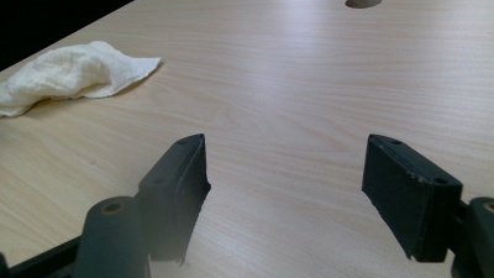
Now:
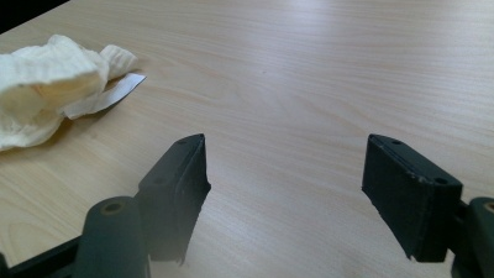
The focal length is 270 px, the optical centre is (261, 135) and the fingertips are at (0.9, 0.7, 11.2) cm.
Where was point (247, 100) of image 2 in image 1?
[237, 122]
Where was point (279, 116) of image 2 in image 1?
[267, 136]
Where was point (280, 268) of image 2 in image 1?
out of view
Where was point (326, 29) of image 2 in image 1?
[311, 50]
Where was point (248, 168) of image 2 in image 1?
[238, 186]
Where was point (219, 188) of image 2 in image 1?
[210, 206]
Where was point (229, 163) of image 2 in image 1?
[219, 182]
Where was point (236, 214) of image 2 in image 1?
[226, 231]
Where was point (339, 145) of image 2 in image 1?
[323, 161]
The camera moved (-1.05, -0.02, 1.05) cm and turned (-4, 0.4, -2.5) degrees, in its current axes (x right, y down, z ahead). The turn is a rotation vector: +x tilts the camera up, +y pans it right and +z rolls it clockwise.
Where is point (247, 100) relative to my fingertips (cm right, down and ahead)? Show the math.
Match in image 1: (237, 122)
Lens distortion: small
Without the rotation = (237, 122) rotated by (4, -0.4, 2.5) degrees = (236, 102)
Parallax in x = 236 − 247 = -11 px
Pixels from centre = 236 − 261 = -25 px
Depth = (focal length × move right − pixels from centre × move ahead) ÷ parallax = (270 × (-1.05) − (-25) × 1.05) ÷ (-11) = (-283.5 − (-26.25)) ÷ (-11) = -257.25 ÷ (-11) = 23.4 cm
Right of the camera = (x − centre x) × depth ÷ focal length = (247 − 261) × 23.4 ÷ 270 = -1.2 cm
Down from the camera = (y − centre y) × depth ÷ focal length = (100 − 135) × 23.4 ÷ 270 = -3.0 cm
Offset = (right, down, depth) − fingertips = (-1.2, -3.0, 23.4) − (0.9, 0.7, 11.2) = (-2.1, -3.7, 12.2) cm
Would closing now pinch that exact spot? no
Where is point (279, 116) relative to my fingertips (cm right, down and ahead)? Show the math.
Match in image 1: (267, 136)
Lens distortion: small
Without the rotation = (267, 136) rotated by (4, -0.4, 2.5) degrees = (265, 117)
Parallax in x = 265 − 279 = -14 px
Pixels from centre = 265 − 261 = 4 px
Depth = (focal length × move right − pixels from centre × move ahead) ÷ parallax = (270 × (-1.05) − 4 × 1.05) ÷ (-14) = (-283.5 − 4.2) ÷ (-14) = -287.7 ÷ (-14) = 20.6 cm
Right of the camera = (x − centre x) × depth ÷ focal length = (279 − 261) × 20.6 ÷ 270 = 1.4 cm
Down from the camera = (y − centre y) × depth ÷ focal length = (116 − 135) × 20.6 ÷ 270 = -1.4 cm
Offset = (right, down, depth) − fingertips = (1.4, -1.4, 20.6) − (0.9, 0.7, 11.2) = (0.5, -2.1, 9.4) cm
Would closing now pinch that exact spot? no
